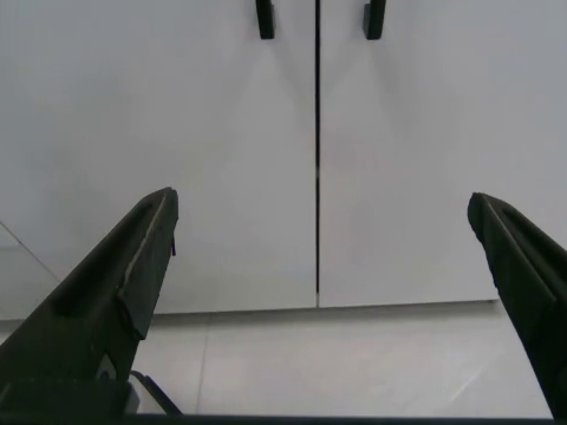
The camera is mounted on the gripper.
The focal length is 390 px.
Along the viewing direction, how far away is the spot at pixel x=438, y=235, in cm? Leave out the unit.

47.5

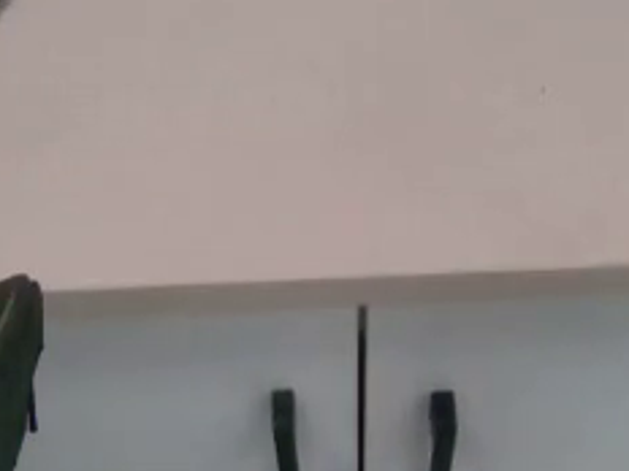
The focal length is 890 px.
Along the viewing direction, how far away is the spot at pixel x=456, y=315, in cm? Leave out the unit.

40.5

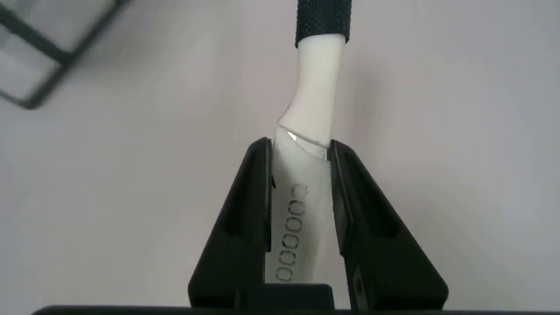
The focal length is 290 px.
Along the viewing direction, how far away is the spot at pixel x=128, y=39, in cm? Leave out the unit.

28.5

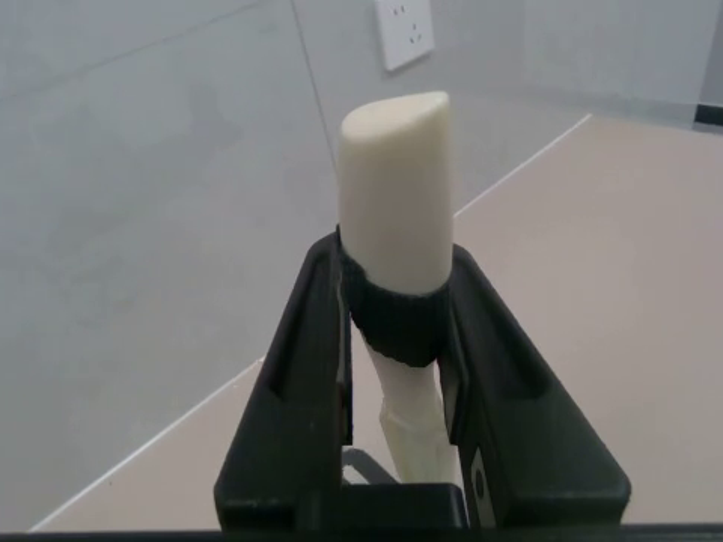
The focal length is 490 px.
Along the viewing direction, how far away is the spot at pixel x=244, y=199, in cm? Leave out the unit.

56.8

